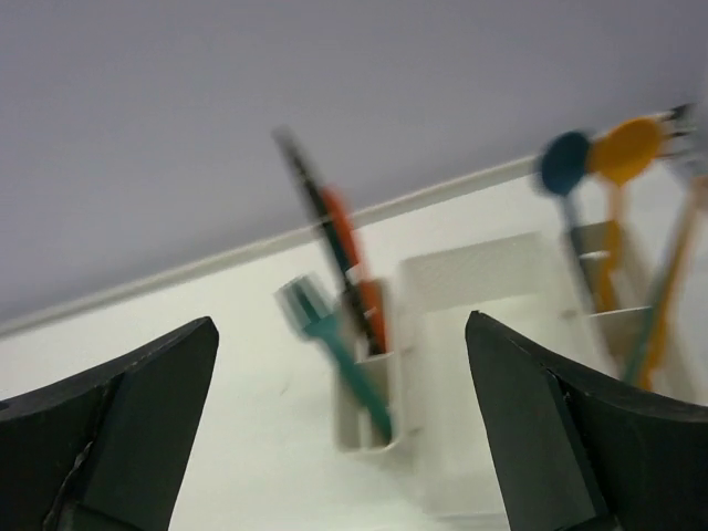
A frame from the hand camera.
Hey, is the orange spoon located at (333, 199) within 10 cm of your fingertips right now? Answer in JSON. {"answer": false}
